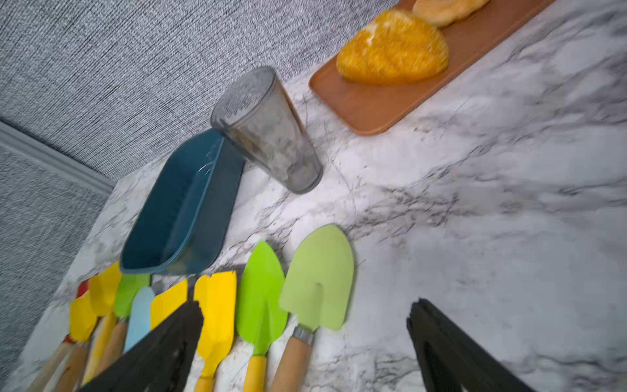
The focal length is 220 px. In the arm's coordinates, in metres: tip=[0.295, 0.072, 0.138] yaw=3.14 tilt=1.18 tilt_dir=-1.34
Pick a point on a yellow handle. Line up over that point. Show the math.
Yellow handle: pixel (255, 373)
Going straight down, the gripper lands at: (379, 343)
Gap right in the image ≈ -0.118 m
Gap up in the image ≈ -0.020 m
Image right, in the arm's axes = (cos(yaw), sin(yaw)) = (cos(3.14), sin(3.14)) = (-1.000, 0.002)
Image up, in the arm's axes = (-sin(yaw), cos(yaw)) = (-0.002, -1.000)
Move = gap right × image right + gap up × image up = -0.118 × (-1.000, 0.002) + (-0.020) × (-0.002, -1.000) = (0.118, 0.020) m
Target = tip + move = (0.295, 0.072) + (0.118, 0.020) = (0.413, 0.092) m
Length of the move = √(0.118² + 0.020²) = 0.120 m
Lined up before moving (within 0.02 m)? 0.120 ≥ 0.02, so no
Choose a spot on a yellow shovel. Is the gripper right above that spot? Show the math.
Yellow shovel: pixel (214, 290)
Going straight down, the gripper lands at: (379, 343)
Gap right in the image ≈ -0.195 m
Gap up in the image ≈ 0.058 m
Image right, in the arm's axes = (cos(yaw), sin(yaw)) = (cos(3.14), sin(3.14)) = (-1.000, 0.002)
Image up, in the arm's axes = (-sin(yaw), cos(yaw)) = (-0.002, -1.000)
Move = gap right × image right + gap up × image up = -0.195 × (-1.000, 0.002) + 0.058 × (-0.002, -1.000) = (0.195, -0.058) m
Target = tip + move = (0.295, 0.072) + (0.195, -0.058) = (0.490, 0.014) m
Length of the move = √(0.195² + (-0.058)²) = 0.203 m
Lined up (within 0.02 m)? 0.203 ≥ 0.02, so no
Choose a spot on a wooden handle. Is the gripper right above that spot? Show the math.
Wooden handle: pixel (295, 360)
Going straight down, the gripper lands at: (379, 343)
Gap right in the image ≈ -0.073 m
Gap up in the image ≈ -0.011 m
Image right, in the arm's axes = (cos(yaw), sin(yaw)) = (cos(3.14), sin(3.14)) = (-1.000, 0.002)
Image up, in the arm's axes = (-sin(yaw), cos(yaw)) = (-0.002, -1.000)
Move = gap right × image right + gap up × image up = -0.073 × (-1.000, 0.002) + (-0.011) × (-0.002, -1.000) = (0.073, 0.011) m
Target = tip + move = (0.295, 0.072) + (0.073, 0.011) = (0.368, 0.083) m
Length of the move = √(0.073² + 0.011²) = 0.074 m
Lined up (within 0.02 m)? 0.074 ≥ 0.02, so no
